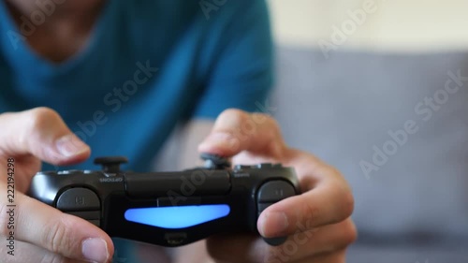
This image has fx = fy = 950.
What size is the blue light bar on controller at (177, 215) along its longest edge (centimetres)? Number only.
6.2
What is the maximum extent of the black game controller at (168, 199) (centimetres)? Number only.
15.7
